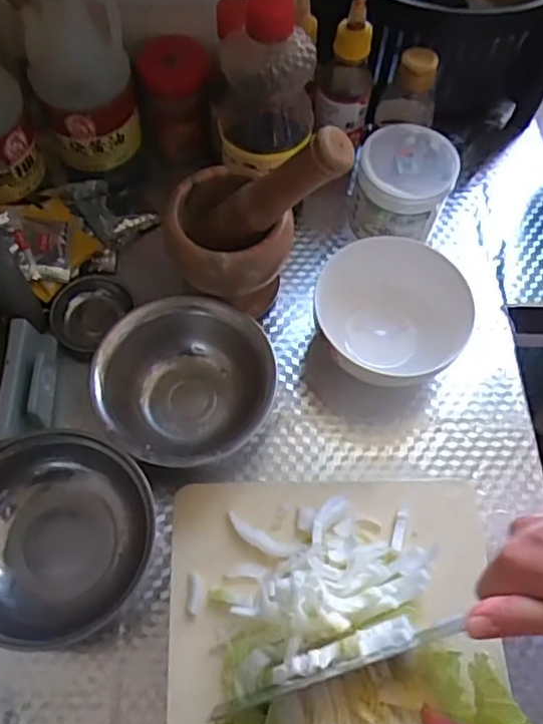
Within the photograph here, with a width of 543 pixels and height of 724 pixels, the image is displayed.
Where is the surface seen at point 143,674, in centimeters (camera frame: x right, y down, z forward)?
(-15.5, 37.6, 77.2)

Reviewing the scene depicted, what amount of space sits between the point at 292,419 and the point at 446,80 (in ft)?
1.231

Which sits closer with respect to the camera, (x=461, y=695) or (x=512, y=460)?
(x=461, y=695)

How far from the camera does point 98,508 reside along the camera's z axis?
1.566 ft

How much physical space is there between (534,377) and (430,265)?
583 millimetres

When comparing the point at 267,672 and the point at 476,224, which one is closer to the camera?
the point at 267,672

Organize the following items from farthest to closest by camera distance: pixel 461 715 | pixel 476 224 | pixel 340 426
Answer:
pixel 476 224 → pixel 340 426 → pixel 461 715

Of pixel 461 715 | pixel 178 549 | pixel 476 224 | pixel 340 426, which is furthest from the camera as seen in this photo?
pixel 476 224

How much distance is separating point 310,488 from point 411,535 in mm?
84

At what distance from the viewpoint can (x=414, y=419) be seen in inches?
21.47

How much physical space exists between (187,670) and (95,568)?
0.318 feet

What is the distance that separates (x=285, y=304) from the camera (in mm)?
595

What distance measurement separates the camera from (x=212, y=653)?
1.501 feet

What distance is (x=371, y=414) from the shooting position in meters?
0.550

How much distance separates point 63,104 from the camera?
0.536m

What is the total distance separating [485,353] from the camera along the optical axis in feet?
1.878

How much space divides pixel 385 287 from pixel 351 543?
208mm

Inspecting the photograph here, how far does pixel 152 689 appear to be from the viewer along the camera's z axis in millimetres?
767

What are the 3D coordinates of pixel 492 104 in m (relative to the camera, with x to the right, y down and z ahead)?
(0.232, -0.272, 0.678)

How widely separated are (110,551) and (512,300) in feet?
1.361

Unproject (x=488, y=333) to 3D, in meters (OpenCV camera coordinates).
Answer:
(0.194, -0.026, 0.581)

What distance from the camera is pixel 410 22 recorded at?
57.3cm

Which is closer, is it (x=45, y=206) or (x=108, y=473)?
(x=108, y=473)
